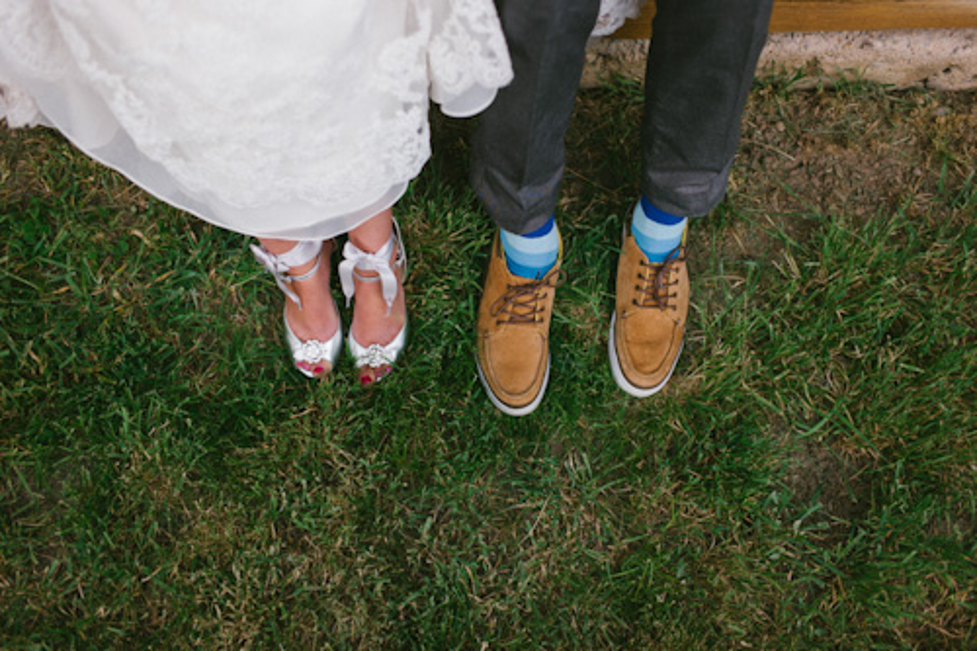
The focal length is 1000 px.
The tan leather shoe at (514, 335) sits 143.6 centimeters from the camera.
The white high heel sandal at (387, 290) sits 138.2 centimeters from the camera.
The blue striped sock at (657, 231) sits 142.1 centimeters from the camera.
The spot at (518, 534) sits 142.2 centimeters from the camera.
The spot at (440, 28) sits 101.8 centimeters from the camera.
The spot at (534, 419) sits 146.2 centimeters from the camera.
